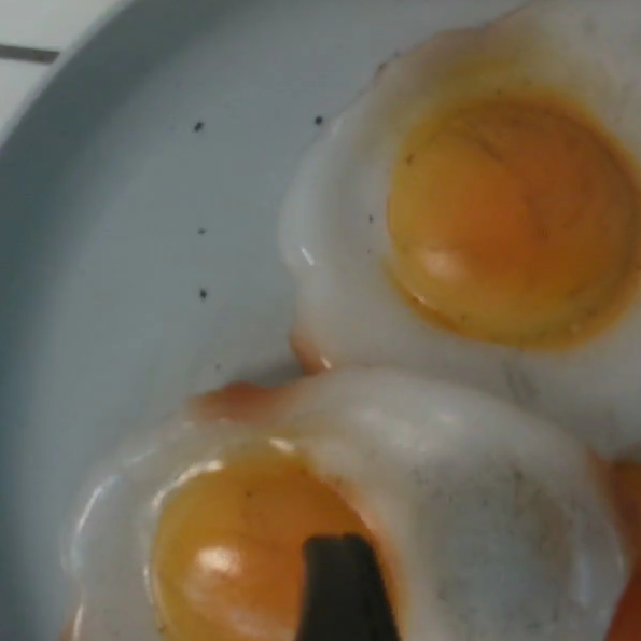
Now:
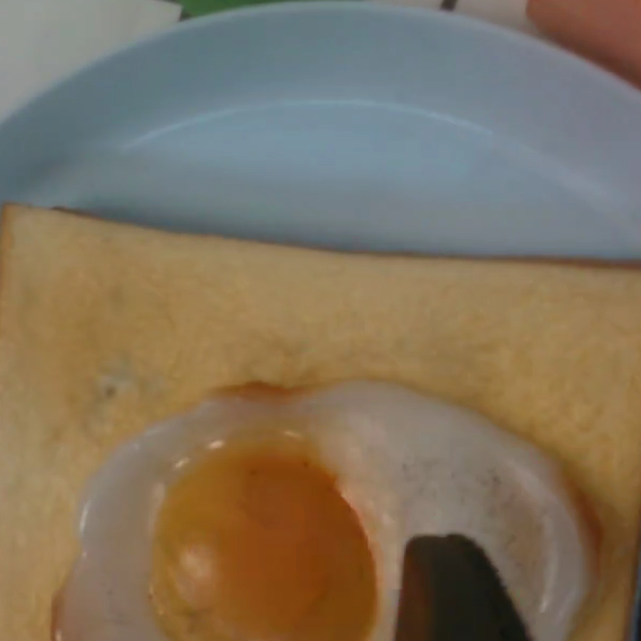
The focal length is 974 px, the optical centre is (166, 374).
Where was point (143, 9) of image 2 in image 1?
out of view
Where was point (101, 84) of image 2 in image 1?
out of view
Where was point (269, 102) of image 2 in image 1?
out of view
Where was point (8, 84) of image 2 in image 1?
out of view
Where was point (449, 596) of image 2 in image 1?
on the gripper
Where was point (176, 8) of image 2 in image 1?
out of view
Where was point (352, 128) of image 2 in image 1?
out of view
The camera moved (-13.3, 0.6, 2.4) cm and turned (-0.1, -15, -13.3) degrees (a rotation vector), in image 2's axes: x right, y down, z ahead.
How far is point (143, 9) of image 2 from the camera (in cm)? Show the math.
In image 1: out of view, so can't triangulate
Estimated depth ≈ 20.6 cm
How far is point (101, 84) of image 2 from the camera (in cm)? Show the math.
In image 1: out of view, so can't triangulate
Estimated depth ≈ 19.3 cm
